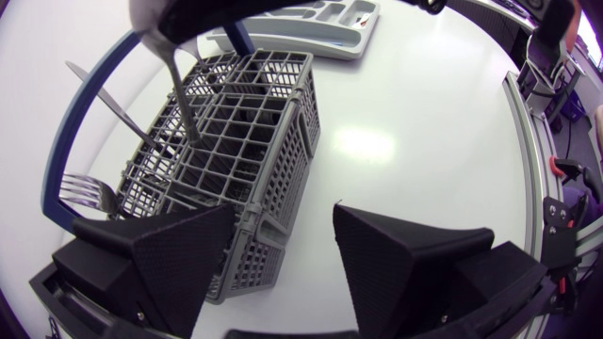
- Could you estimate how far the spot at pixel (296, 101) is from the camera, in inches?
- 6.3 inches
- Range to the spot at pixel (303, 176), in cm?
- 23.4 centimeters
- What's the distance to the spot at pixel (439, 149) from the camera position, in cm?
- 23.6 centimeters
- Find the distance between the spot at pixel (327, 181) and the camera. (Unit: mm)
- 248 millimeters
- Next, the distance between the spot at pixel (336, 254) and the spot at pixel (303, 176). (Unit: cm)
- 9.3 centimeters
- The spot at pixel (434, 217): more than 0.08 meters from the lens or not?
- Yes
